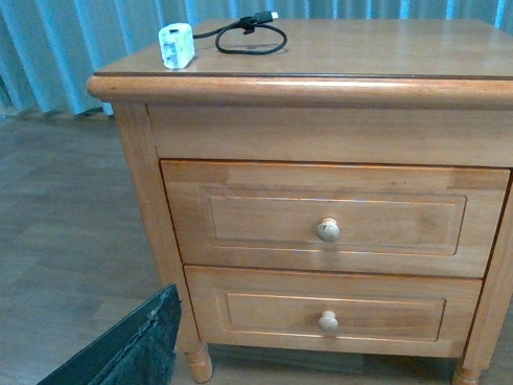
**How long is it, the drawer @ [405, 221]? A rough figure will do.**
Approximately 370 millimetres

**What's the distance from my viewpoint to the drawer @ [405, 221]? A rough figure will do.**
Approximately 466 millimetres

